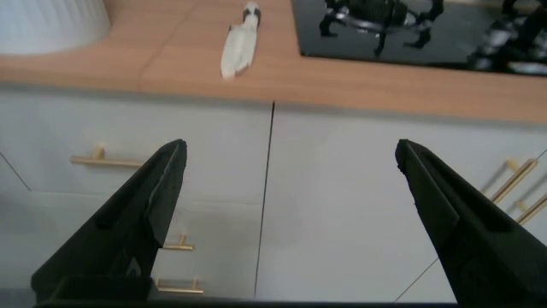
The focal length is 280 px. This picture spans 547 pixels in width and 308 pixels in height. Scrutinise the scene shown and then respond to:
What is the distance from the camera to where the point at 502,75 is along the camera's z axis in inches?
15.02

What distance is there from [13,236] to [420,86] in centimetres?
84.9

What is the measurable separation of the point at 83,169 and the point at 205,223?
0.785 feet

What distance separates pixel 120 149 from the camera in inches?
15.95

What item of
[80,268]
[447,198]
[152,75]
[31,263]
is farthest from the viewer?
[31,263]

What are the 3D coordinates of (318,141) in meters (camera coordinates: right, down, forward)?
(0.065, -0.016, 0.397)

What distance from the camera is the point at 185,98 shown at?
0.340 meters

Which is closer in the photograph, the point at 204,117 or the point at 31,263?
the point at 204,117

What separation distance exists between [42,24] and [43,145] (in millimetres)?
168

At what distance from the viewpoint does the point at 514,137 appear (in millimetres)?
385

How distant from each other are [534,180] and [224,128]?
484mm

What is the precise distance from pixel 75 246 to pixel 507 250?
110 millimetres

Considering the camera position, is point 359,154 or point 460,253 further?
point 359,154

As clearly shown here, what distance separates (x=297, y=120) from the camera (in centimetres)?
36.6

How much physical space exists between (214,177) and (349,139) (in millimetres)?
223

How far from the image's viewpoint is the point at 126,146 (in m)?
0.401

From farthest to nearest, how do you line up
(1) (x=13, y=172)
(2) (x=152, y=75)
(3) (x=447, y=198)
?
(1) (x=13, y=172) > (2) (x=152, y=75) > (3) (x=447, y=198)

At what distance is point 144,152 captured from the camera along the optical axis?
41.2 cm

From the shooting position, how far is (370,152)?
1.354 feet

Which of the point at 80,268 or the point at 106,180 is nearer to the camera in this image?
the point at 80,268

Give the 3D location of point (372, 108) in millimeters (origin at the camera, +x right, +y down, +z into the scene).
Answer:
(121, -55, 339)

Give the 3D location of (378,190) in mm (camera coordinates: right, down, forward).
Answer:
(185, 66, 490)

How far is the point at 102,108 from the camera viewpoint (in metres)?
0.348
